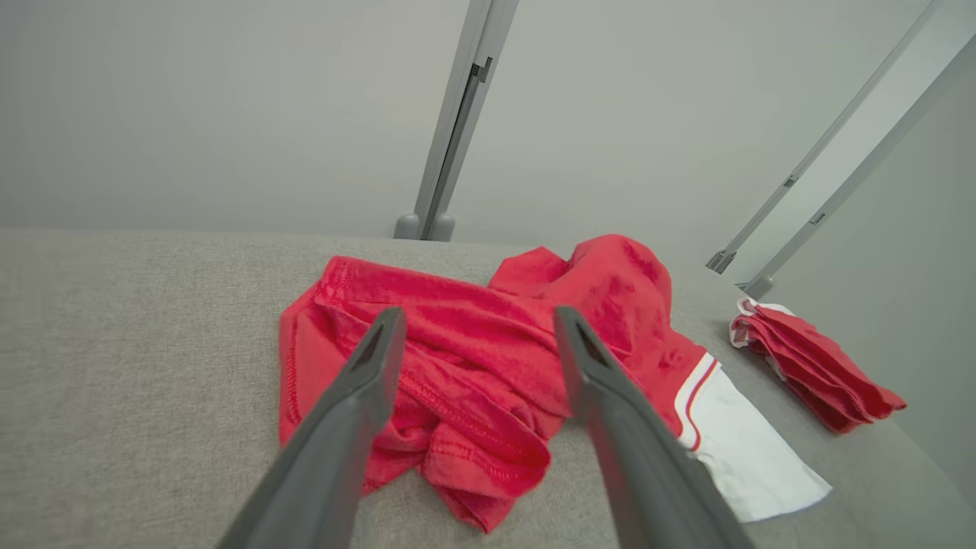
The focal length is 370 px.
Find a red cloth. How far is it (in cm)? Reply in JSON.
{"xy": [483, 406], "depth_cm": 16.7}
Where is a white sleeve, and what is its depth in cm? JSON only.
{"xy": [767, 483], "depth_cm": 25.2}
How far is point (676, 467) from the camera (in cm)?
6.1
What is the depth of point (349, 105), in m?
0.481
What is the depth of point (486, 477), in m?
0.155
